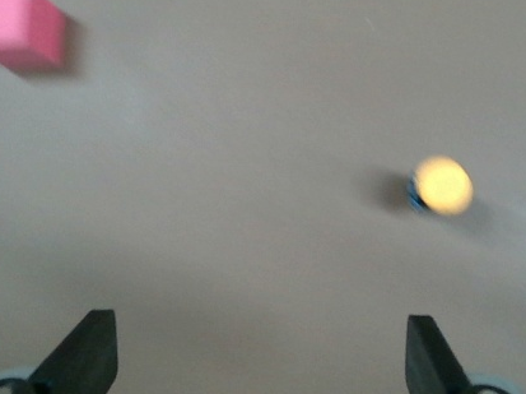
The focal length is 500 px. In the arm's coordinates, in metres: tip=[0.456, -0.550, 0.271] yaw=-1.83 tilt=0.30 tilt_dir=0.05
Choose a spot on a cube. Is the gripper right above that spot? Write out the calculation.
Cube: at (13, 24)
Spot straight below the gripper: (312, 285)
Offset right in the picture ~ -0.266 m
Offset up in the picture ~ 0.237 m
Picture right, in the arm's axes = (cos(yaw), sin(yaw)) = (cos(-1.83), sin(-1.83)) = (-0.256, -0.967)
Picture up, in the arm's axes = (-sin(yaw), cos(yaw)) = (0.967, -0.256)
Move = offset right * picture right + offset up * picture up = -0.266 * (-0.256, -0.967) + 0.237 * (0.967, -0.256) = (0.297, 0.197) m
Target = tip + move = (0.456, -0.550) + (0.297, 0.197) = (0.753, -0.353) m
Length of the move = sqrt(0.297**2 + 0.197**2) = 0.356 m
Lined up (within 0.02 m)? 0.356 >= 0.02, so no
